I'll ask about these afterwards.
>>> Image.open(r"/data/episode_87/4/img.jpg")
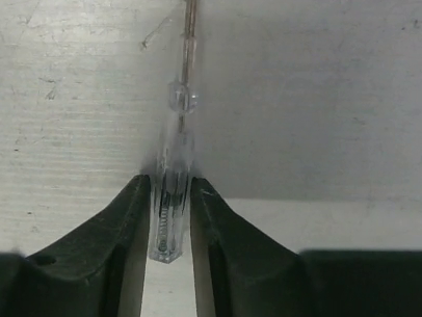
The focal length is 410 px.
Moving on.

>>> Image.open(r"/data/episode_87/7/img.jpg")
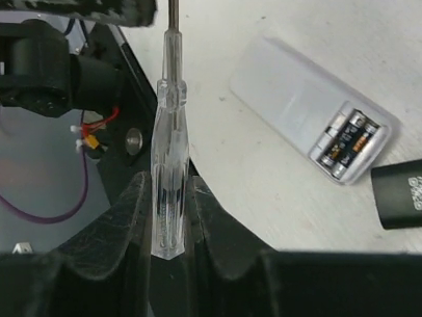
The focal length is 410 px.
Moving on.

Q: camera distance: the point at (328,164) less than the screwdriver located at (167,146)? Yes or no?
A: No
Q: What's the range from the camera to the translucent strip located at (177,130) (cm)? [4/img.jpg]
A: 13.6 cm
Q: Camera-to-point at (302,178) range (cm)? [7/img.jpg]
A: 31.9 cm
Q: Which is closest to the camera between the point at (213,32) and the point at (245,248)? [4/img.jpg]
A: The point at (245,248)
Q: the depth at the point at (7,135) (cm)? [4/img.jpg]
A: 13.8 cm
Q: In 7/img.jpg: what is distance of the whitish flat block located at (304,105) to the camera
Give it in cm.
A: 30.1 cm
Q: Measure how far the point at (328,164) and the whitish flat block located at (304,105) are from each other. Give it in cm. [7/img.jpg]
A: 4.6 cm
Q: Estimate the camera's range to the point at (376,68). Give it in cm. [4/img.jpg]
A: 12.3 cm
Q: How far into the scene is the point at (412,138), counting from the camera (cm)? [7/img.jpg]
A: 26.6 cm
